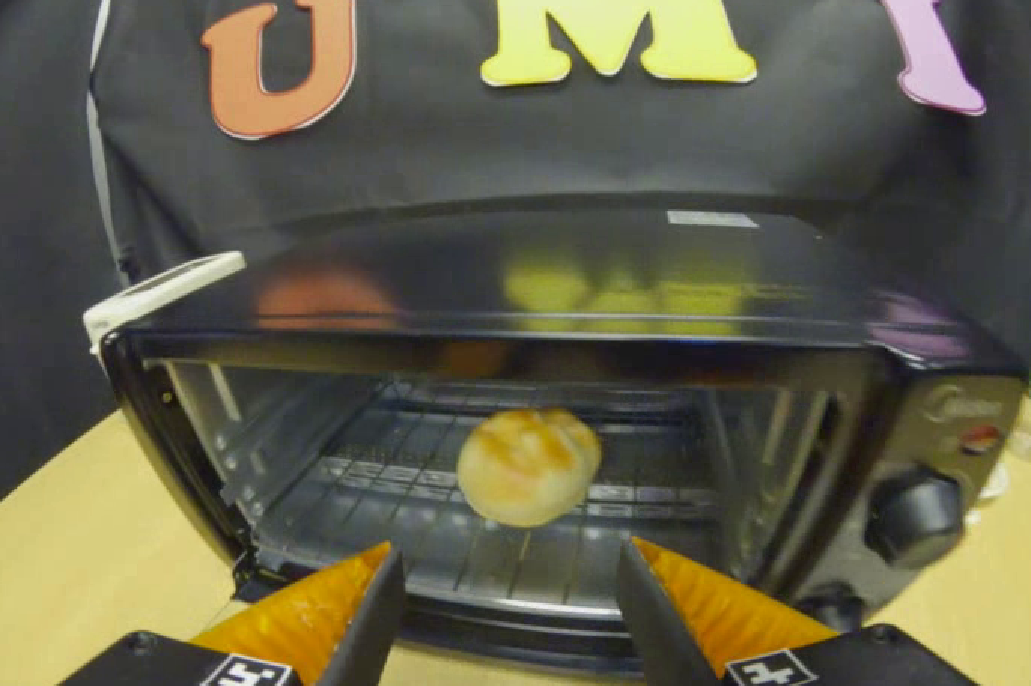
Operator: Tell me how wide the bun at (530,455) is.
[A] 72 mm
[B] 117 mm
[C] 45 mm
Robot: A
